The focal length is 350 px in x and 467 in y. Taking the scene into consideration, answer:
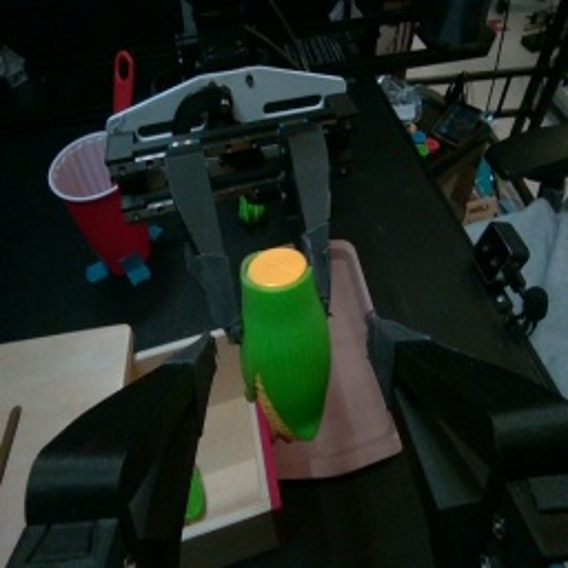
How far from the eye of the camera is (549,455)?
7.2 centimetres

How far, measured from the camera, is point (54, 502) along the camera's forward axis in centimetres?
6.9

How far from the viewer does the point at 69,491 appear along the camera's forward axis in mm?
69

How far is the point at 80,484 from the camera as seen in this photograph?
69mm

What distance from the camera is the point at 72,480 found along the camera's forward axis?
0.069m

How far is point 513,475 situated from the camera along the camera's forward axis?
0.072 meters

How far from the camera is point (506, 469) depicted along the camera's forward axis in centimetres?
7.2
